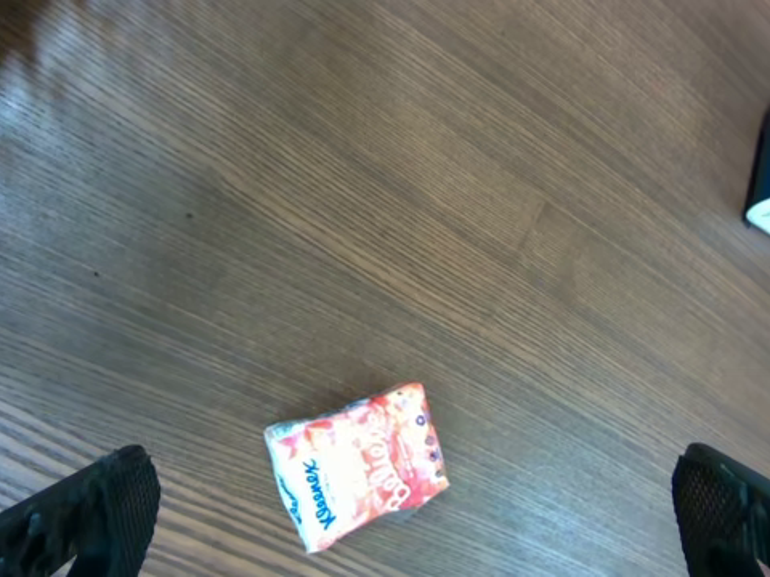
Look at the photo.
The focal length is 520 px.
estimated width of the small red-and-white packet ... 48 mm
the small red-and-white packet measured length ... 72 mm
